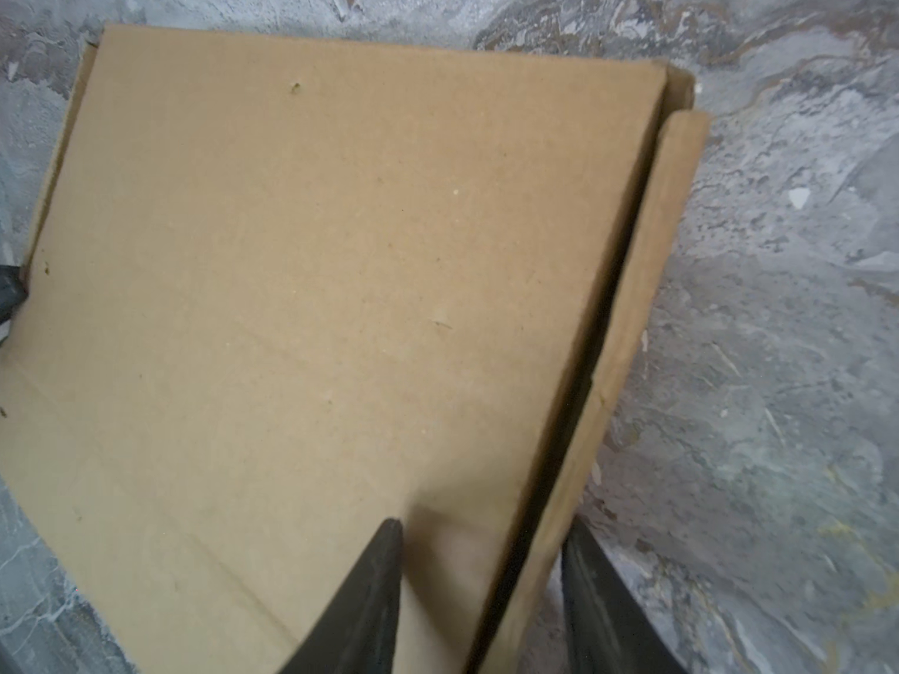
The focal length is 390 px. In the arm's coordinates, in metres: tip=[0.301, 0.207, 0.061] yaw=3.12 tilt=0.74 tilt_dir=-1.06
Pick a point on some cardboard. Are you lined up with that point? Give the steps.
Cardboard: at (352, 242)
Where the gripper would land, going straight down: (475, 539)
Offset right in the image ≈ -0.036 m
Offset up in the image ≈ 0.072 m
Image right, in the arm's axes = (cos(yaw), sin(yaw)) = (cos(3.12), sin(3.12)) = (-1.000, 0.022)
Image up, in the arm's axes = (-sin(yaw), cos(yaw)) = (-0.022, -1.000)
Move = offset right · image right + offset up · image up = -0.036 · (-1.000, 0.022) + 0.072 · (-0.022, -1.000) = (0.034, -0.073) m
Goal = tip + move = (0.301, 0.207) + (0.034, -0.073) = (0.335, 0.134) m
Distance to move = √(0.034² + (-0.073)²) = 0.081 m
Lined up (within 0.02 m)? 0.081 ≥ 0.02, so no
